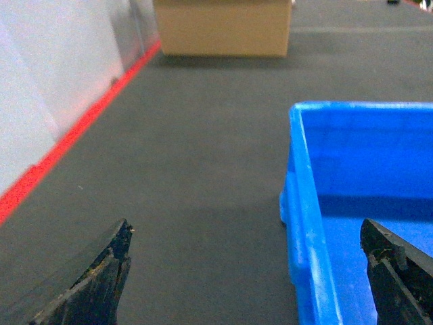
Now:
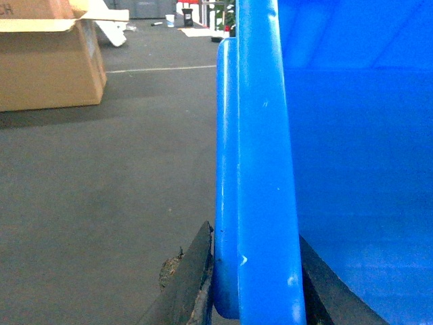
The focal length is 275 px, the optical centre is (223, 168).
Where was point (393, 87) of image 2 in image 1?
out of view
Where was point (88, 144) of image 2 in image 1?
[285, 88]
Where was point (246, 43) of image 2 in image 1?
moved
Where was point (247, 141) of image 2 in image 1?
moved
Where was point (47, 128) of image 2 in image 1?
[246, 72]
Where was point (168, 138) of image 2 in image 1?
[361, 92]
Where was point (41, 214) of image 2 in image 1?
[264, 135]
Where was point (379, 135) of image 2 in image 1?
out of view
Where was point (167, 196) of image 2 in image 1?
hidden
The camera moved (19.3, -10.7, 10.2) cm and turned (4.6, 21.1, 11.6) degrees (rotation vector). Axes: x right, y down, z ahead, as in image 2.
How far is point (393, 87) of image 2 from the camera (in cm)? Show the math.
Same point in image 1: out of view, so can't triangulate
Depth by eye ~ 27.7 cm
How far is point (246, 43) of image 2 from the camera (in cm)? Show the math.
Same point in image 1: it moved, so can't triangulate
Depth by eye ~ 9.1 cm
